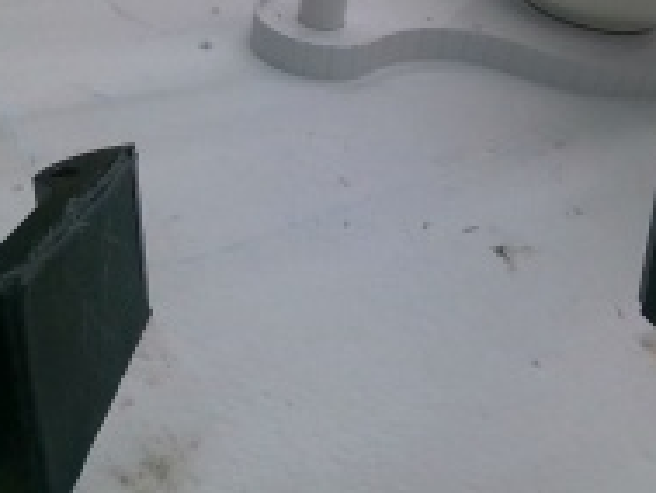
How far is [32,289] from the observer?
7.3 centimetres

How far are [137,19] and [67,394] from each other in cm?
27.4

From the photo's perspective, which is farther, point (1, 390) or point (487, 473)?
point (487, 473)

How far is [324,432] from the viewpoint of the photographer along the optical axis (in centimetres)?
18.6

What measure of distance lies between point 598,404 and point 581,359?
0.59 inches

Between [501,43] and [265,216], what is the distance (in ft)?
0.506

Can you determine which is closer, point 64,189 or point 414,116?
point 64,189

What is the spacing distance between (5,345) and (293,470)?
11.5 cm

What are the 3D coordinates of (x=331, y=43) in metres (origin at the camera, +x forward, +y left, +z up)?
(0.304, -0.001, 0.083)

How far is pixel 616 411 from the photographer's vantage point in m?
0.202

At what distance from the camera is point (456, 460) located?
18.5cm

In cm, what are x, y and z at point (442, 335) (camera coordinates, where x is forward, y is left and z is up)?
(21.4, -3.2, -2.4)

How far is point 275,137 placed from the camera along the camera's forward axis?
0.274 m

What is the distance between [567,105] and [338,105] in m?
0.102

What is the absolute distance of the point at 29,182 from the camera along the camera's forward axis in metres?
0.238

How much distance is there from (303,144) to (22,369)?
0.677 ft

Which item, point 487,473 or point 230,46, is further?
point 230,46

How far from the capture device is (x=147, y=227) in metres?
0.230

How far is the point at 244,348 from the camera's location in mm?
201

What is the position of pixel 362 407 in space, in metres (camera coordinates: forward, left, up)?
(0.192, -0.009, -0.040)

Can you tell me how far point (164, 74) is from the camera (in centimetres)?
29.4

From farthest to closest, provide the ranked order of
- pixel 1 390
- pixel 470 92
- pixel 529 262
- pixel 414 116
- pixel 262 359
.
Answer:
1. pixel 470 92
2. pixel 414 116
3. pixel 529 262
4. pixel 262 359
5. pixel 1 390

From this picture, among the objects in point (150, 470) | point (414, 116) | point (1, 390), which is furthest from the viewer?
point (414, 116)
